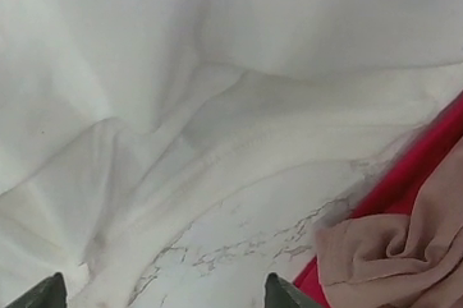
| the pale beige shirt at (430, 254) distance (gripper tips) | 4.8 inches |
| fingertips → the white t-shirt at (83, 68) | 3.4 inches |
